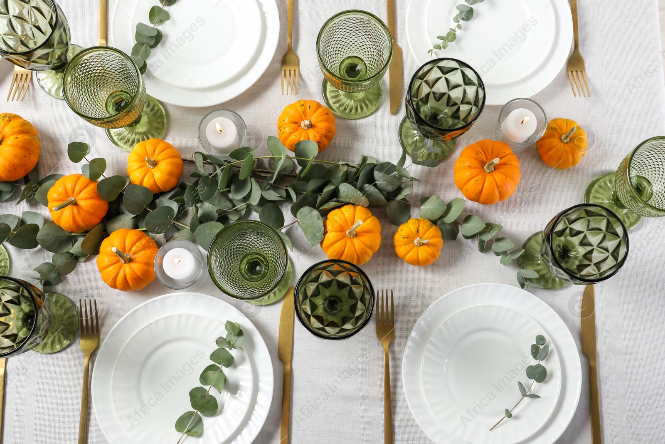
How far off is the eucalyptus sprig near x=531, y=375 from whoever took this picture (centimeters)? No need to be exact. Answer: Its depth is about 66 cm.
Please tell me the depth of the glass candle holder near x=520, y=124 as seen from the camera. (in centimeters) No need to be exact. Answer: Roughly 68 cm.
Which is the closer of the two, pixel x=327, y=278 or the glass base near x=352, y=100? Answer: Pixel x=327, y=278 is closer to the camera.
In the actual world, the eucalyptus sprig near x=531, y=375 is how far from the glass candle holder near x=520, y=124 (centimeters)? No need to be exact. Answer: approx 33 cm
